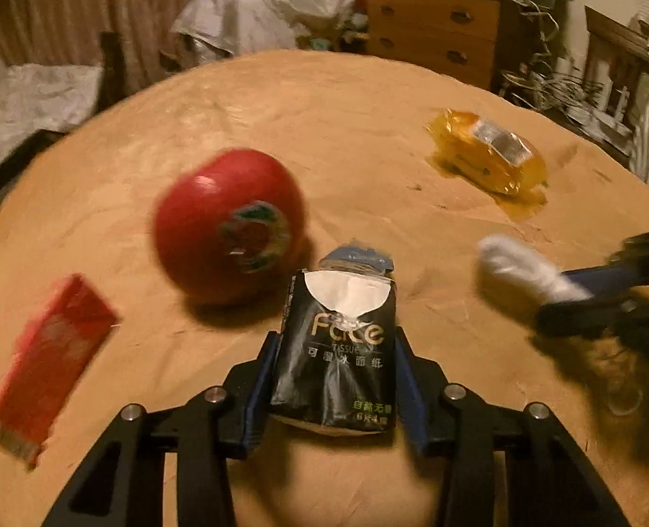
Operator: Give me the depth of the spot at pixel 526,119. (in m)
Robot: 0.312 meters
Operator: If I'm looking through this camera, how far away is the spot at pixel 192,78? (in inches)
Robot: 27.9 inches
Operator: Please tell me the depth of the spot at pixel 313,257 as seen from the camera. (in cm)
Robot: 16.7 centimeters
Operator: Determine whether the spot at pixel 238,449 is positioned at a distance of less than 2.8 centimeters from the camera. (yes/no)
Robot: no
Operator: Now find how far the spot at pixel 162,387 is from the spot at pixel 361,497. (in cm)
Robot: 10.2 centimeters
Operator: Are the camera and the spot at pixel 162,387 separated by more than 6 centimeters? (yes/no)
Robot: yes
